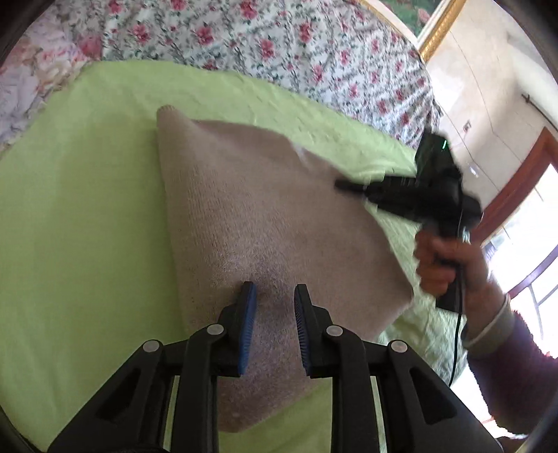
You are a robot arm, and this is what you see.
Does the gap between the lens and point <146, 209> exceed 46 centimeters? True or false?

false

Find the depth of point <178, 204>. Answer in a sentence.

That's 16.7 centimeters.

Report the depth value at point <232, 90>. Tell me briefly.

37.5 centimeters from the camera.

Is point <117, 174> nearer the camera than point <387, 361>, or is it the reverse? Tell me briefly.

Should be point <387, 361>.

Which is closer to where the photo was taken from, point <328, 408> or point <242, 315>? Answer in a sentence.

Point <242, 315> is nearer the lens.

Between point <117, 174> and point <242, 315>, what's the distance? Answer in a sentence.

That's roughly 23.2 centimeters.

